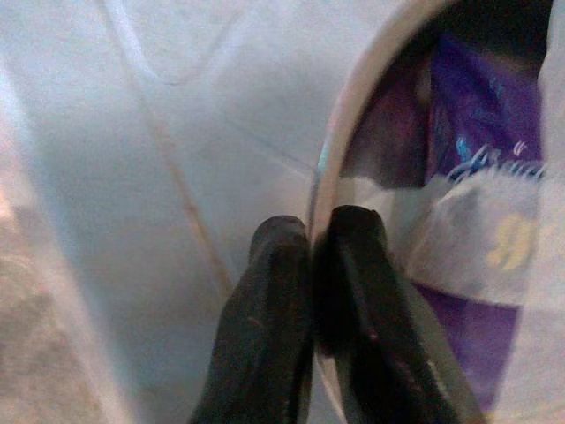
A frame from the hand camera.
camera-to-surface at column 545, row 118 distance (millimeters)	102
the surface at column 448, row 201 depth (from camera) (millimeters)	104
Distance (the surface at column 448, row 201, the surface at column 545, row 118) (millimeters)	36
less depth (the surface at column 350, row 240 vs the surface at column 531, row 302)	surface at column 350, row 240
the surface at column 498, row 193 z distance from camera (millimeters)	101
